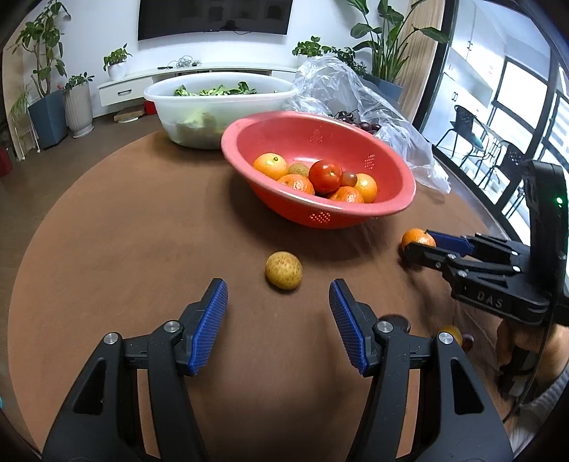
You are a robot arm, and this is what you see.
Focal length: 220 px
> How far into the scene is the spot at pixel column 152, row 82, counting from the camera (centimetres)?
127.4 cm
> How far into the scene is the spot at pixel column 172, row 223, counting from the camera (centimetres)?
18.3 cm
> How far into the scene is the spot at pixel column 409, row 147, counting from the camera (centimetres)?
31.0 cm
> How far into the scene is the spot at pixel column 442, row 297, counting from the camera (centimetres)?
16.3 cm
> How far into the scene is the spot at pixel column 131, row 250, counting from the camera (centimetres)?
15.6 cm
